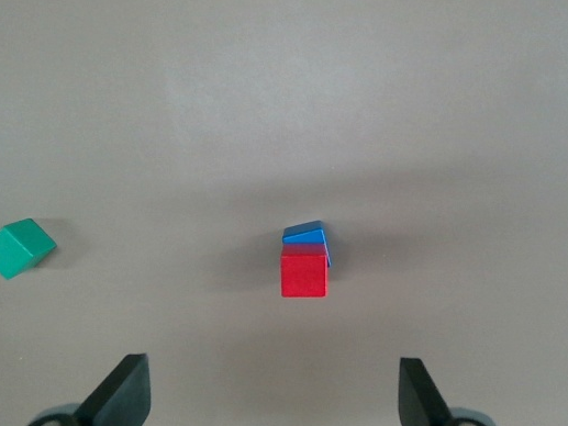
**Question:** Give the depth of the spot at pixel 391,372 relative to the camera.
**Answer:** about 58.4 cm

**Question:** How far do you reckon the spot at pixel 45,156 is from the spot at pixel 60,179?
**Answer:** about 3.4 cm

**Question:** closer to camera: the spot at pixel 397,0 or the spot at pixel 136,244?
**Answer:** the spot at pixel 397,0

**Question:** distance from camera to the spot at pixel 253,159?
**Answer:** about 53.5 cm

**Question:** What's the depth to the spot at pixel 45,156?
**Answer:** about 54.8 cm

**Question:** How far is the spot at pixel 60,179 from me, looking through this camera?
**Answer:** about 55.3 cm

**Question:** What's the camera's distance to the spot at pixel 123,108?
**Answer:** about 53.1 cm

